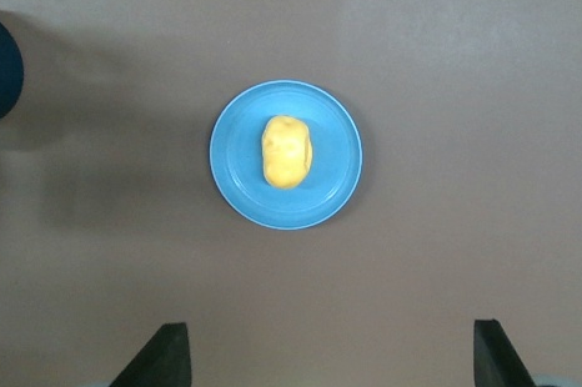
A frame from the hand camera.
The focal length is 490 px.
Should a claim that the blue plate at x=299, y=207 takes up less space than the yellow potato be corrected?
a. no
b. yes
b

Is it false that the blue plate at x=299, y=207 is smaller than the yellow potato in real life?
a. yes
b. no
a

